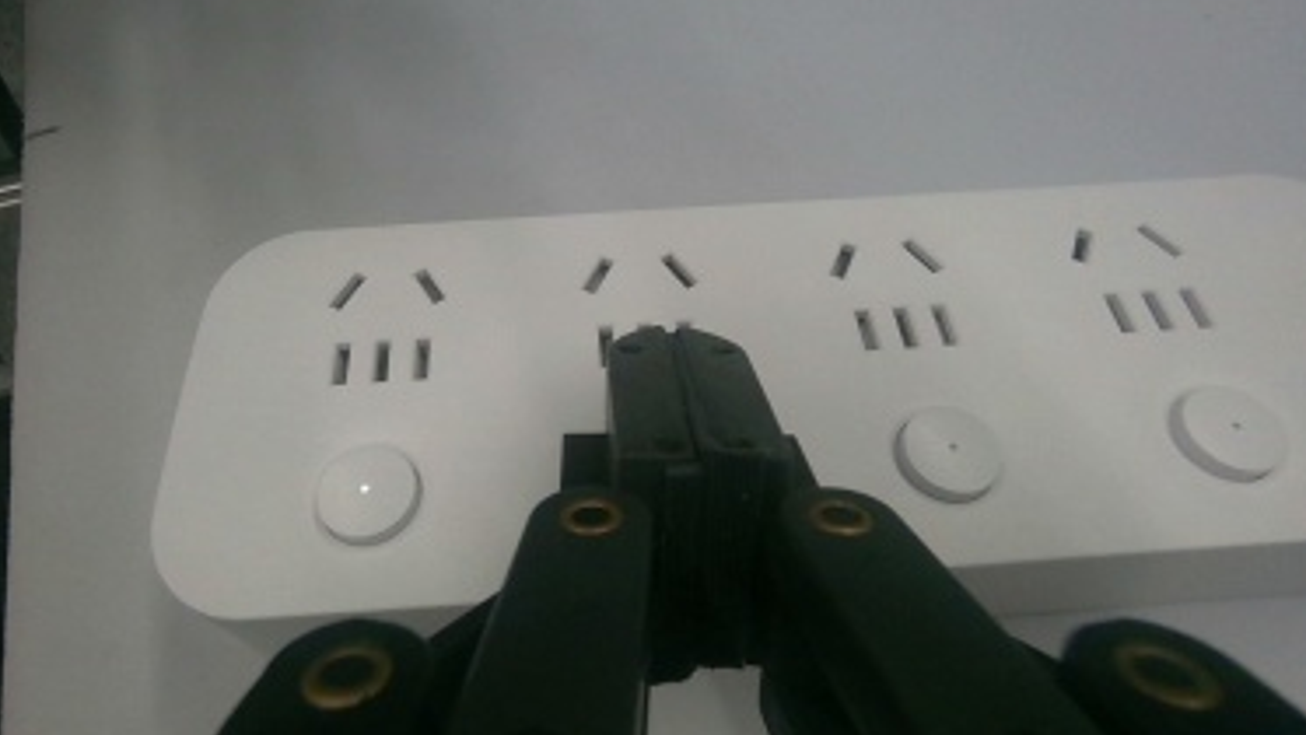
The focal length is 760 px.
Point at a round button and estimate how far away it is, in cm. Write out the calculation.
Position in the image: (369, 491)
Edges: (316, 495), (418, 495)
Size in the image = 418 - 316 = 102 px
Actual size ≈ 1.4 cm
Distance = focal length * actual size / size in the image = 760 * 1.4 / 102 = 10.4 cm
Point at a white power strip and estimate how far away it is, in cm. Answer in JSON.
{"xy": [1038, 355], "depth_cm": 12.1}
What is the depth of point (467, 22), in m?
0.218
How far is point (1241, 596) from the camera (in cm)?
12.8
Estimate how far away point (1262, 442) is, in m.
0.110
